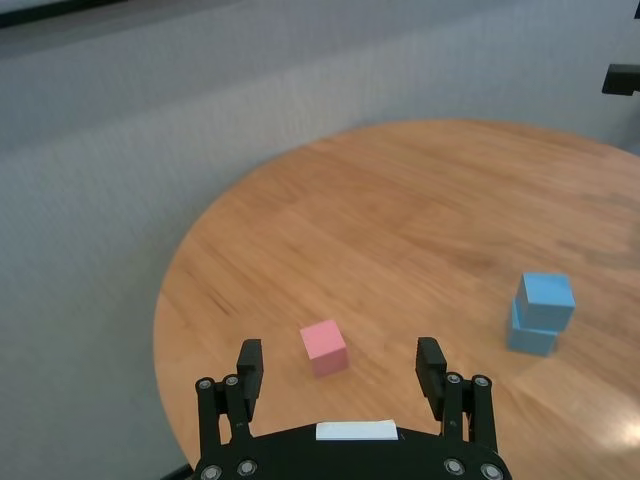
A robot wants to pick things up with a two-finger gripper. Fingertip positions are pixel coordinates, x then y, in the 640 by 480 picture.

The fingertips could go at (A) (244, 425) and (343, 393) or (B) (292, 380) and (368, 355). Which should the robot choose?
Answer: B

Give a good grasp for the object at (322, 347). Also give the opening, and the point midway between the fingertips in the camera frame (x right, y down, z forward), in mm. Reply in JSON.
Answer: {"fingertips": [[296, 365], [355, 344]], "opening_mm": 52, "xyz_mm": [9, 91, 323]}

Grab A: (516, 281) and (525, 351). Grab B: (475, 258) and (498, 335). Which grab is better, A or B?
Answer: A

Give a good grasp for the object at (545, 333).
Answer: [[500, 312], [577, 320]]

